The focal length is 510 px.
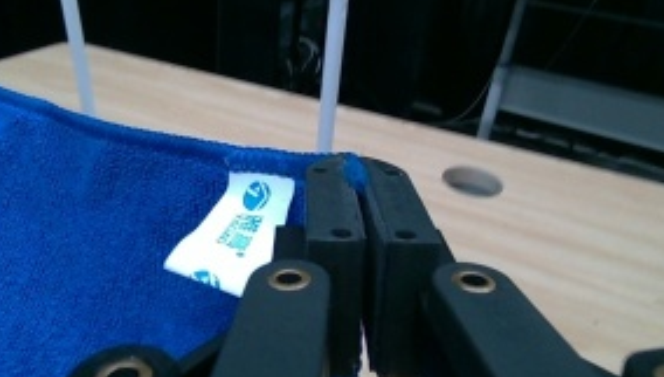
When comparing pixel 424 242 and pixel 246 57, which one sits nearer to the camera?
pixel 424 242

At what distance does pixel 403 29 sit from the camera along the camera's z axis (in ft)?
5.396

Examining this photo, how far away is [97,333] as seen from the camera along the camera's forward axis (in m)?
0.153

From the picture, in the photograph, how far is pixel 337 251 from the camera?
0.079 m

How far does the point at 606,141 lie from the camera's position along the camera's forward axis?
6.205 ft

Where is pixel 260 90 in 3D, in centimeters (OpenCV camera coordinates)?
(-8.0, -10.9, 56.3)

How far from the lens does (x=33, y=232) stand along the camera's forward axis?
0.166 metres

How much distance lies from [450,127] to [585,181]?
1.620 meters

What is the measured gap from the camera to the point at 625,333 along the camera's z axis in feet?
0.970

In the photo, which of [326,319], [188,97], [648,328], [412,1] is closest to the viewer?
[326,319]

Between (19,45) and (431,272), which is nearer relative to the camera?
(431,272)

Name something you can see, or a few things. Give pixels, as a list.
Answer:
- white label [234,228]

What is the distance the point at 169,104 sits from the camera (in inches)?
20.18

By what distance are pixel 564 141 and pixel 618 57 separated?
0.354 m

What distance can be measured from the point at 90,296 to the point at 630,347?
10.95 inches

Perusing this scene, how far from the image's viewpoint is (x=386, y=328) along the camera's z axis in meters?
0.080

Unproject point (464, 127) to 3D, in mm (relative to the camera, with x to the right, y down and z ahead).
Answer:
(516, -239, 2016)

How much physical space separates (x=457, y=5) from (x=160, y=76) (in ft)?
5.157
